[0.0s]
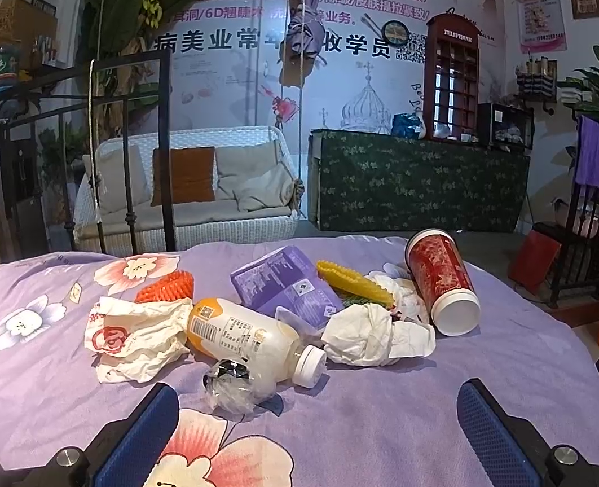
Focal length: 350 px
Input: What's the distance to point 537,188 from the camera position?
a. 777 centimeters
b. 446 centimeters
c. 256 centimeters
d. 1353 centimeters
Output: c. 256 centimeters
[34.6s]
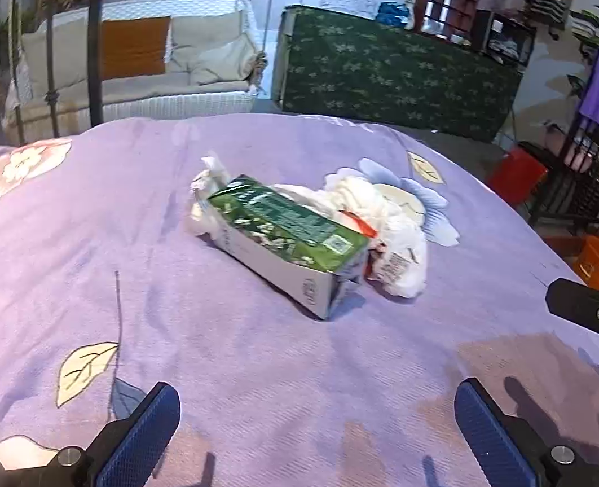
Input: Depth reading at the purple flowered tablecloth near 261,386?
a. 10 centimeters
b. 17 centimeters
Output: b. 17 centimeters
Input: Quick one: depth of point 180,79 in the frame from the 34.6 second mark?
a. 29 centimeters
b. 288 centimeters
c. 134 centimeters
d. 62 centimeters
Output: c. 134 centimeters
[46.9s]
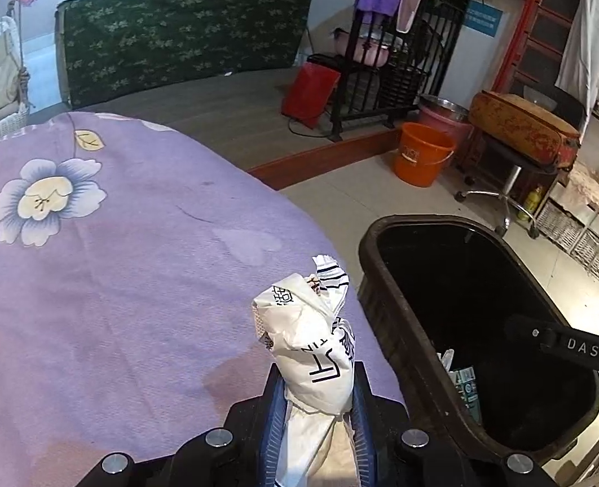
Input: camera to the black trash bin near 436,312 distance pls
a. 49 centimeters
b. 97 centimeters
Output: a. 49 centimeters
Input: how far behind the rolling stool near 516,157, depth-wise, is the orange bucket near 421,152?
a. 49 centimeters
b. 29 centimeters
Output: b. 29 centimeters
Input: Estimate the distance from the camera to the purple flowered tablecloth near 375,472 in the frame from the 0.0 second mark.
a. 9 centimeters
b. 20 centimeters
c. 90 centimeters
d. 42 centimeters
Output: b. 20 centimeters
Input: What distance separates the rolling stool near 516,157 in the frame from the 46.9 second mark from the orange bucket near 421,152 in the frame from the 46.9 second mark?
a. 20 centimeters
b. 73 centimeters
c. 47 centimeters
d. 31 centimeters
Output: c. 47 centimeters
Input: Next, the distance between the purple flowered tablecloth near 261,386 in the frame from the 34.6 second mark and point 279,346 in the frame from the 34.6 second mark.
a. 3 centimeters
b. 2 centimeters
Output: a. 3 centimeters
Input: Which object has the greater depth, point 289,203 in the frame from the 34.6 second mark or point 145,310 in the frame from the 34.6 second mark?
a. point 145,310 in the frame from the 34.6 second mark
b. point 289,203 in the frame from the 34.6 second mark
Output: b. point 289,203 in the frame from the 34.6 second mark
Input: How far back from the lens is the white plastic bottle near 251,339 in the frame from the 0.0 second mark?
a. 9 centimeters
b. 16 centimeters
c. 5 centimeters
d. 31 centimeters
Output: d. 31 centimeters
